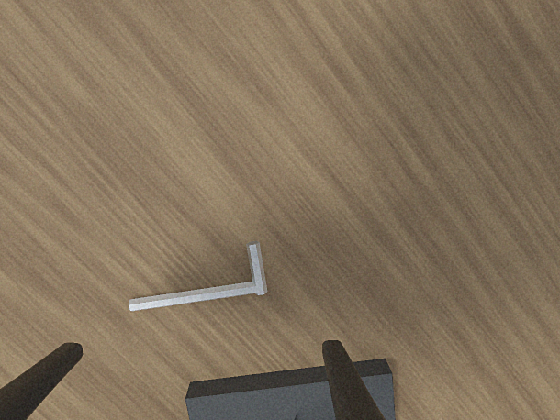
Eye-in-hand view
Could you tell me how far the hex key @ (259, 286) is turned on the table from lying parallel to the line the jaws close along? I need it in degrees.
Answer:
About 8°
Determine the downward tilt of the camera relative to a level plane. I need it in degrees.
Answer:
About 77°
